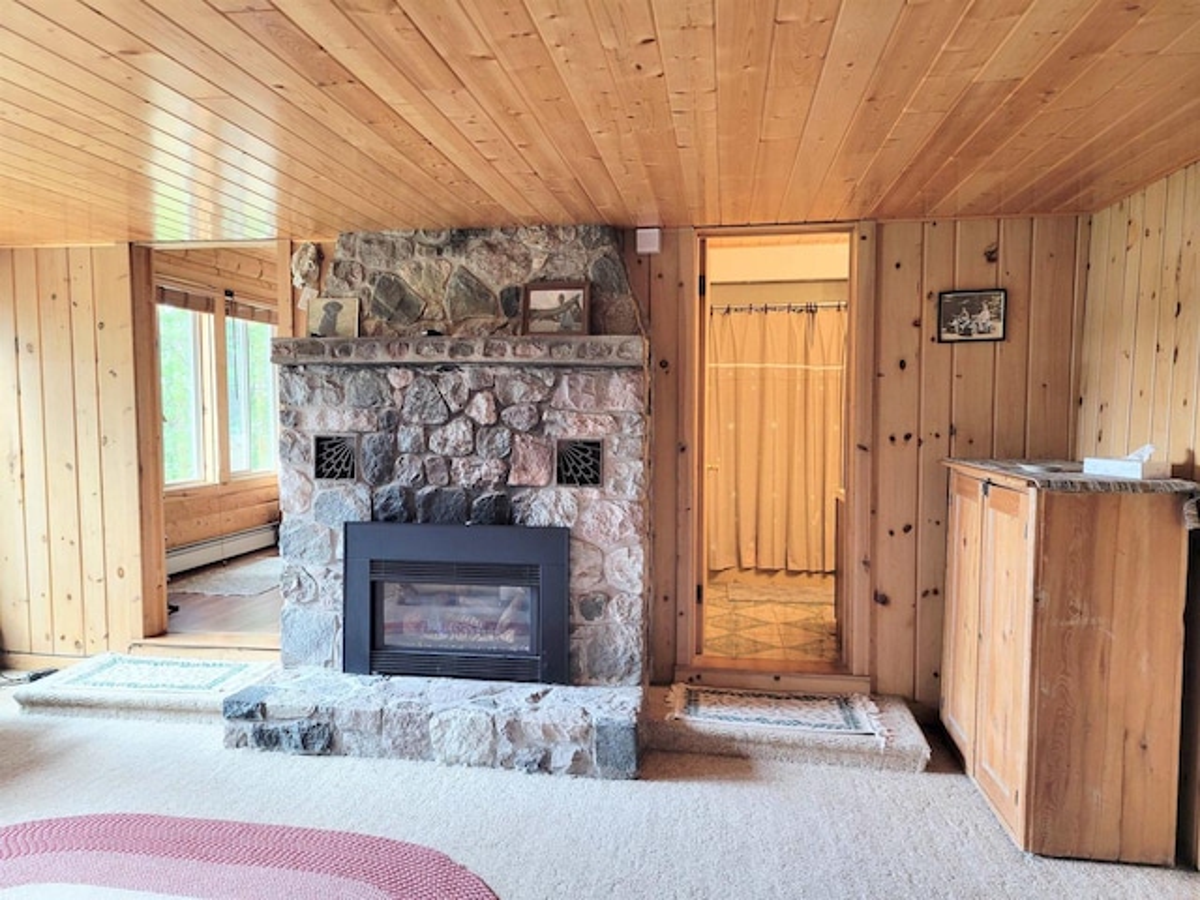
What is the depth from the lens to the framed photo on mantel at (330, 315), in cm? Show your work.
Edges: (307, 317), (360, 317)
Physical size across the view ≈ 24.2 cm
Apparent size = 360 − 307 = 53 px
Focal length ≈ 690 px
Depth = focal length × physical size / apparent size = 690 × 24.2 / 53 = 315.1 cm
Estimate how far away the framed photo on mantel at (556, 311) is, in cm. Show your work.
Edges: (522, 307), (590, 307)
Physical size across the view ≈ 29.6 cm
Apparent size = 590 − 522 = 68 px
Depth = focal length × physical size / apparent size = 690 × 29.6 / 68 = 300.4 cm
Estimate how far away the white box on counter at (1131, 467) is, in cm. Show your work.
Edges: (1083, 467), (1170, 470)
Physical size across the view ≈ 26.7 cm
Apparent size = √((1170 − 1083)² + (470 − 467)²) = 87 px
Depth = focal length × physical size / apparent size = 690 × 26.7 / 87 = 211.8 cm
